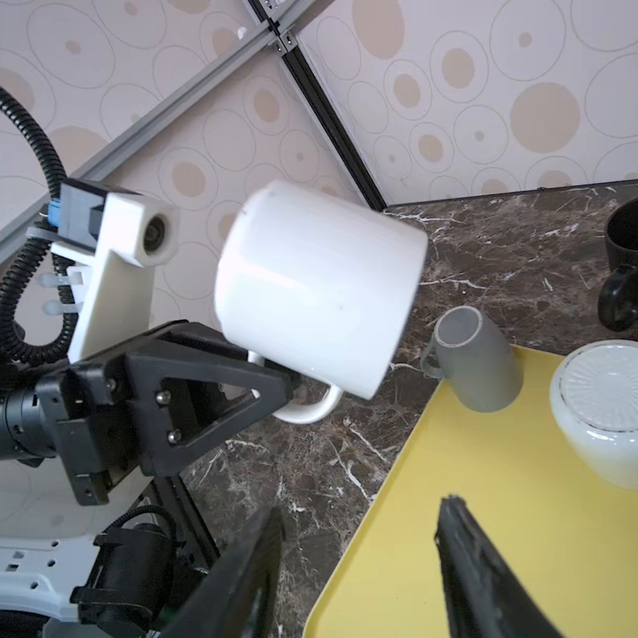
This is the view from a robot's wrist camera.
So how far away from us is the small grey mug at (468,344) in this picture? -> about 14.0 inches
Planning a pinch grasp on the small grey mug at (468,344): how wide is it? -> about 3.1 inches
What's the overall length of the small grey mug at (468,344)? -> about 4.6 inches
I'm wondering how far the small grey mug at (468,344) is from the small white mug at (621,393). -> about 5.0 inches
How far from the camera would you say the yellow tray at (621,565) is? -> about 10.8 inches
